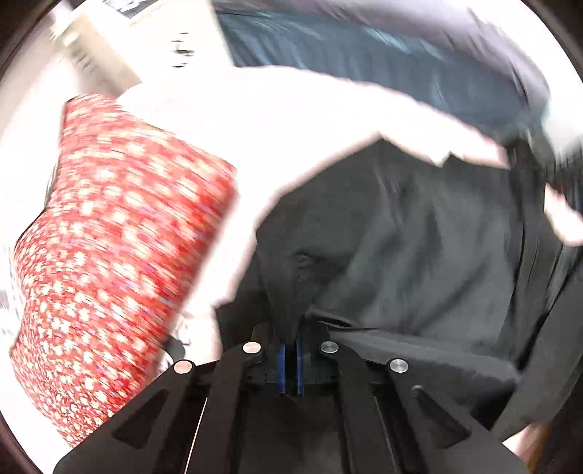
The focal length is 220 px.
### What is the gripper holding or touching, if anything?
The gripper appears to be touching or pinching the black cloth.

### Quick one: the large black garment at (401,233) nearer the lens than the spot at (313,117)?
Yes

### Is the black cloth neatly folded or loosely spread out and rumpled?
Loosely spread out and rumpled

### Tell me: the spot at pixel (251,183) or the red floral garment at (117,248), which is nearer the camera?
The red floral garment at (117,248)

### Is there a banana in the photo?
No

